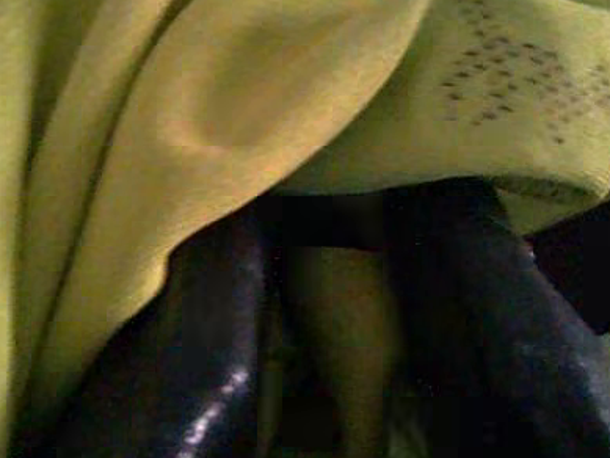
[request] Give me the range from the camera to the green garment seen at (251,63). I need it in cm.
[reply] 6.8 cm
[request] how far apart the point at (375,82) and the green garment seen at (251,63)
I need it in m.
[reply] 0.014 m
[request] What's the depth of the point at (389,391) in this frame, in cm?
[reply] 7.4 cm
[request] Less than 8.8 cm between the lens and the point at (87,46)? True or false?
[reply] true
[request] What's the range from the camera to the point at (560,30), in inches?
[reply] 2.9 in
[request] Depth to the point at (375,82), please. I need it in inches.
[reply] 2.7 in
